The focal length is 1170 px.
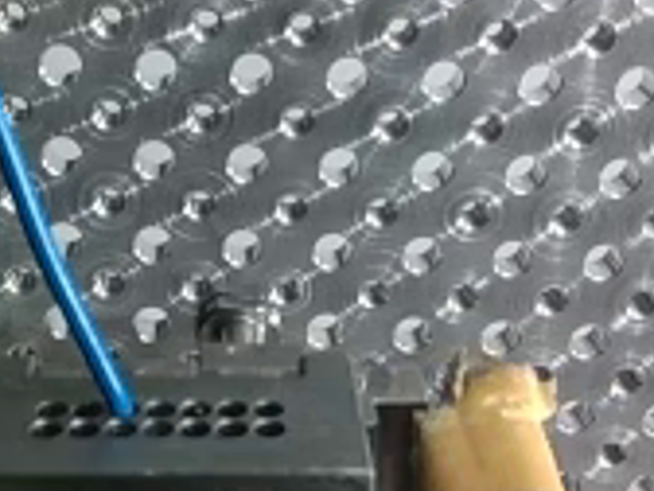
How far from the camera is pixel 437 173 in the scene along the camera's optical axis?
25.4 centimetres

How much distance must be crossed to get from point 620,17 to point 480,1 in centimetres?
2.9

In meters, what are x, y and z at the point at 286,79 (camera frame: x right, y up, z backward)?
(-0.008, 0.034, -0.243)

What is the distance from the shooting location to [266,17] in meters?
0.237

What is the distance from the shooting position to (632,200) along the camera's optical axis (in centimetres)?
26.1

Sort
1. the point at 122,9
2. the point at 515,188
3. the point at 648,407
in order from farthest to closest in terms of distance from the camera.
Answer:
the point at 648,407
the point at 515,188
the point at 122,9

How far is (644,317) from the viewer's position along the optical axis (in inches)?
10.74

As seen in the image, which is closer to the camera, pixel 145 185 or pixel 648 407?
pixel 145 185

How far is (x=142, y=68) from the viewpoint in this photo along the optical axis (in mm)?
239

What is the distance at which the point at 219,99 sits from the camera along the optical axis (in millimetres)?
244

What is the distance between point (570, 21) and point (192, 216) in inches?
3.46

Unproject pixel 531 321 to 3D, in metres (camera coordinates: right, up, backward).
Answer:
(0.046, -0.017, -0.271)

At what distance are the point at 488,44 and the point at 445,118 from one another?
1.7cm

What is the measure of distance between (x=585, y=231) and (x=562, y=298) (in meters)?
0.017

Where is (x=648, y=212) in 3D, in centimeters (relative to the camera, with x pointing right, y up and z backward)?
(6.9, 0.7, -26.2)

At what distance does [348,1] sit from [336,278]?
0.062 m

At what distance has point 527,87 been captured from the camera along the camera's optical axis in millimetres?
248

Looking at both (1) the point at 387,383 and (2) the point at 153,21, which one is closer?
(2) the point at 153,21

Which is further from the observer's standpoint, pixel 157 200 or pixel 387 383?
pixel 387 383

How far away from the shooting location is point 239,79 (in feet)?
0.795

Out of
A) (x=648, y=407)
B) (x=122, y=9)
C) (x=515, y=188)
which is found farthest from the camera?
(x=648, y=407)

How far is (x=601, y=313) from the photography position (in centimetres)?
27.1
